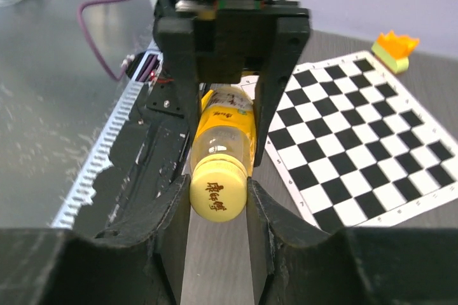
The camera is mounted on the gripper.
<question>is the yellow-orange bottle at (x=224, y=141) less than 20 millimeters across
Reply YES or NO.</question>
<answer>NO</answer>
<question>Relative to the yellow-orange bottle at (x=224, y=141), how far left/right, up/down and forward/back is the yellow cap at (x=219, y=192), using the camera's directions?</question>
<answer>Left by 3 millimeters; down by 28 millimeters; back by 24 millimeters</answer>
